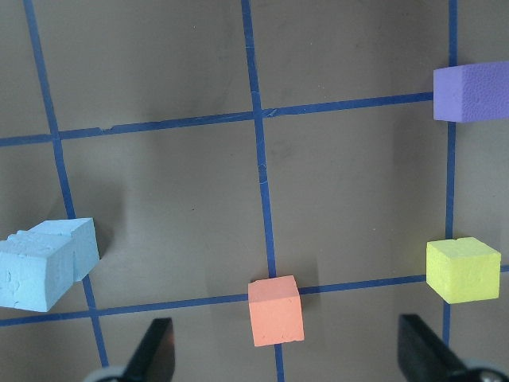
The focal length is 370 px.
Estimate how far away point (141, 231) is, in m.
0.47
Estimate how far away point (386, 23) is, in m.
0.43
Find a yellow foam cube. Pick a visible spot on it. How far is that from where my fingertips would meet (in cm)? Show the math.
Where the fingertips would meet: pixel (283, 324), depth ≈ 16.0 cm
Yellow foam cube: pixel (462, 266), depth ≈ 43.2 cm
Ahead = object depth − fingertip depth = 43.2 − 16.0 = 27.2 cm
Right of the fingertips ≈ 22.9 cm
Down from the fingertips ≈ 3.0 cm
Total distance = √(ahead² + right² + down²) = √(27.2² + 22.9² + 3.0²) = 35.7 cm
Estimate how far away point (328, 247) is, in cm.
48.7
